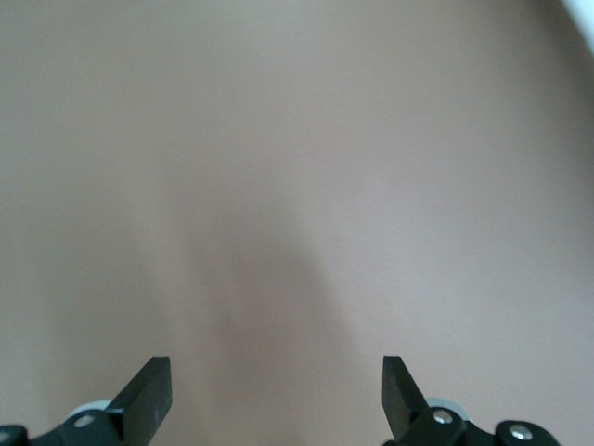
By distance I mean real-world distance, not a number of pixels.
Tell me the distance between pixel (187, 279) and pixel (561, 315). About 38.5 cm apart.
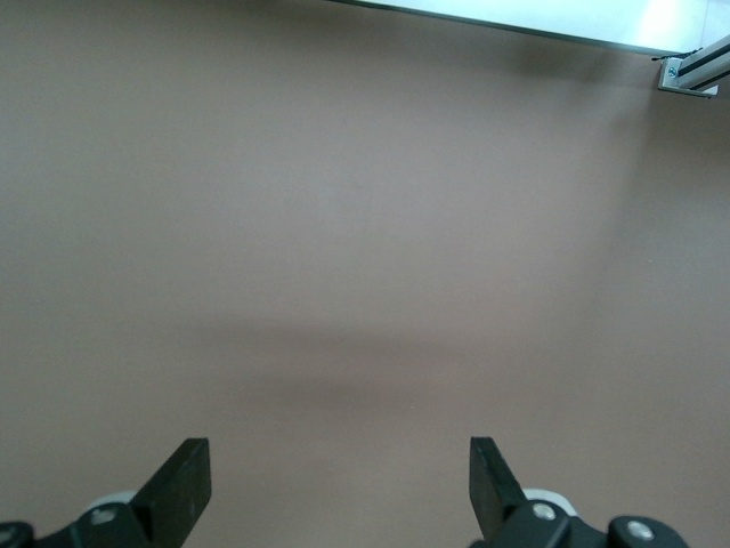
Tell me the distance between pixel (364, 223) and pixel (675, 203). About 44.9 cm apart.
